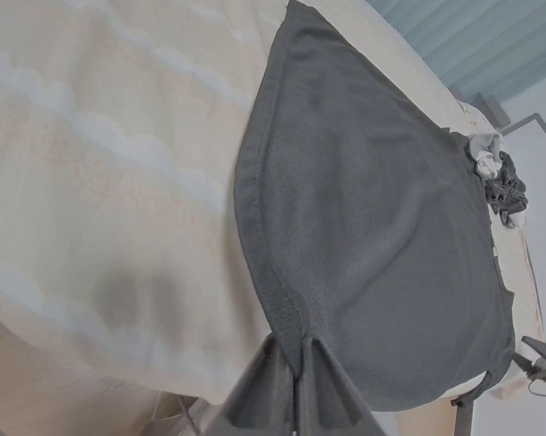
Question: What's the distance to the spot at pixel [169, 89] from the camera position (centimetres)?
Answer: Roughly 12 cm.

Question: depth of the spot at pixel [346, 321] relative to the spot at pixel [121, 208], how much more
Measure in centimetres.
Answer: Roughly 4 cm.

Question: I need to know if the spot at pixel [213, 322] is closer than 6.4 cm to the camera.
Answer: No.

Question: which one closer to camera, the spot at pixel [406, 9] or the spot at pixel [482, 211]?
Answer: The spot at pixel [482, 211].

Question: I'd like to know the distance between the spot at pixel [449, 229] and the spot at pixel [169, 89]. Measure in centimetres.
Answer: Roughly 31 cm.

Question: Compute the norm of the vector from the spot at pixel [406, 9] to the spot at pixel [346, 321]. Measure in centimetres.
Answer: Roughly 176 cm.

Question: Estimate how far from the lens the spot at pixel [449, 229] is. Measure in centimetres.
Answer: Roughly 24 cm.

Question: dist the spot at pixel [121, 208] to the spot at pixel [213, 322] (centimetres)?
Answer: Roughly 6 cm.

